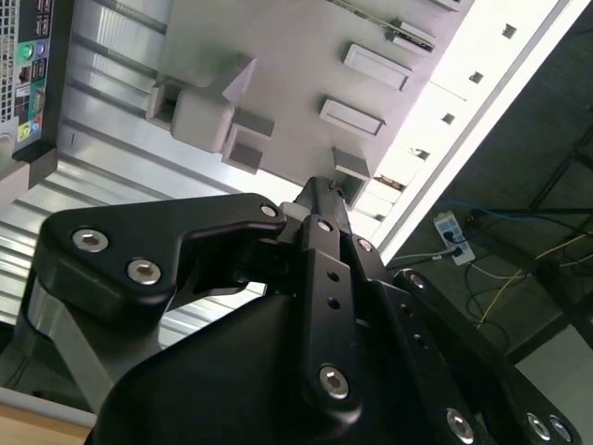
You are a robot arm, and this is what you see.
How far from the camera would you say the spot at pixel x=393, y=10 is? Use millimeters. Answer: Approximately 286 millimeters
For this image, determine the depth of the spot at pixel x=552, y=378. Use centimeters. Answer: Approximately 152.3 centimeters
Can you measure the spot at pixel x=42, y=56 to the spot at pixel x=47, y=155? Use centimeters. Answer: Approximately 8.8 centimeters
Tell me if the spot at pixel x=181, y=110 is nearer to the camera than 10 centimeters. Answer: No
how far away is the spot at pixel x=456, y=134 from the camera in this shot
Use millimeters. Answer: Approximately 346 millimeters
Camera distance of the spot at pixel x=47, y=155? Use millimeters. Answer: Approximately 339 millimeters
